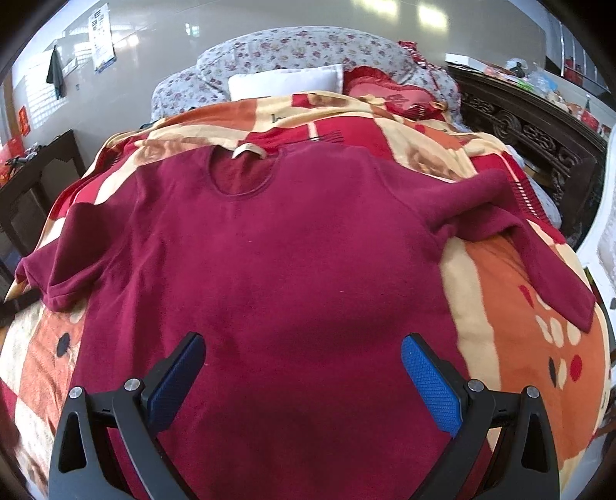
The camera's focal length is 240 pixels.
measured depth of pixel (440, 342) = 5.4 inches
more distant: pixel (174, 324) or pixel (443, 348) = pixel (174, 324)
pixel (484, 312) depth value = 6.4 inches
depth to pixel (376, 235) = 7.0 inches
